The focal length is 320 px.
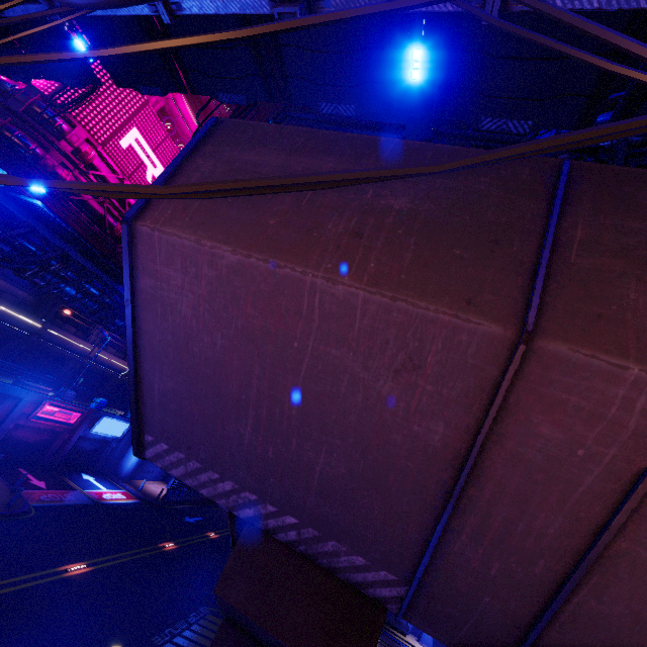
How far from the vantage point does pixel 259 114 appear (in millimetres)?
47000

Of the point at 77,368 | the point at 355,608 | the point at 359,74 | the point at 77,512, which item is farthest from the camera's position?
the point at 77,368

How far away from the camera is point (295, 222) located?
4523 millimetres

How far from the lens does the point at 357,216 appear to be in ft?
14.4

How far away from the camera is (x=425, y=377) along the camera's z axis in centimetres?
381

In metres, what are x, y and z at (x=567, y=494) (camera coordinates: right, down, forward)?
(2.64, 1.85, 3.50)

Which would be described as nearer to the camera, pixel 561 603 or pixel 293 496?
pixel 561 603

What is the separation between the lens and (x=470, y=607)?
4.42 metres

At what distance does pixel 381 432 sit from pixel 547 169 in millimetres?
4048

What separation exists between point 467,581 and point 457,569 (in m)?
0.20

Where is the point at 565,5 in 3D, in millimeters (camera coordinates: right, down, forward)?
(2541, -3336, 3395)

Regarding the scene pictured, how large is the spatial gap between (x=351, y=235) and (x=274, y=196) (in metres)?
1.45

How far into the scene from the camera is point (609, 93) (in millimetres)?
7664

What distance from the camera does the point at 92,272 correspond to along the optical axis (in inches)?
645

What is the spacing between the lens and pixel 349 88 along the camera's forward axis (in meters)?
10.1

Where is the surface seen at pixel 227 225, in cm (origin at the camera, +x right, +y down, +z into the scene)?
(-139, -142, 472)

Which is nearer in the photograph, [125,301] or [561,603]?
[561,603]

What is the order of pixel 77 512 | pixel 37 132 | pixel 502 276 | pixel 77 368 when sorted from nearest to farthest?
pixel 502 276
pixel 77 512
pixel 37 132
pixel 77 368

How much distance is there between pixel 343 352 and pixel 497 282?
77.2 inches

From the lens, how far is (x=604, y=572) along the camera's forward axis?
3.56 m

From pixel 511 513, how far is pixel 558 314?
239cm

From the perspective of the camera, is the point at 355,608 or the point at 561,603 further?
the point at 355,608

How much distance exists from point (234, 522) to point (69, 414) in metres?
24.8
